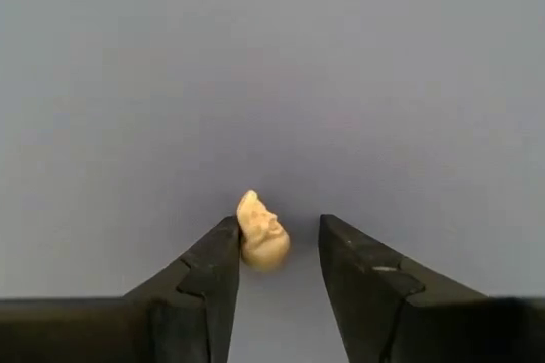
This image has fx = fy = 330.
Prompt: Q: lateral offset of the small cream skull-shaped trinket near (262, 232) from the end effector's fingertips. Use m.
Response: 0.005 meters left

